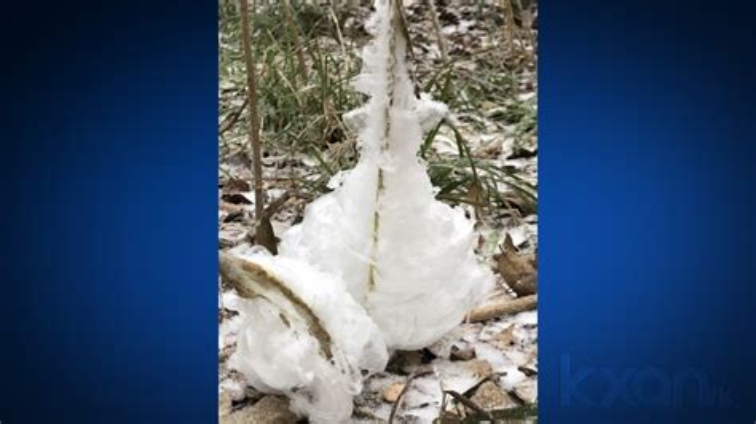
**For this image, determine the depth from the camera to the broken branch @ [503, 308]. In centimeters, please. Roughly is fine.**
Somewhere near 117 cm.

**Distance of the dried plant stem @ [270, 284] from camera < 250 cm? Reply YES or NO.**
YES.

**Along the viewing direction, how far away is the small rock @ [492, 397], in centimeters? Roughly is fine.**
116 cm, roughly.

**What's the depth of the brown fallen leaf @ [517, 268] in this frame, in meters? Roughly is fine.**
About 1.17 m from the camera.

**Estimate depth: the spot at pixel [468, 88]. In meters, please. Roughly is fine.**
It's about 1.18 m away.

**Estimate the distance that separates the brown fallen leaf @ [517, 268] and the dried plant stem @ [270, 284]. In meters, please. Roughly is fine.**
0.18 m

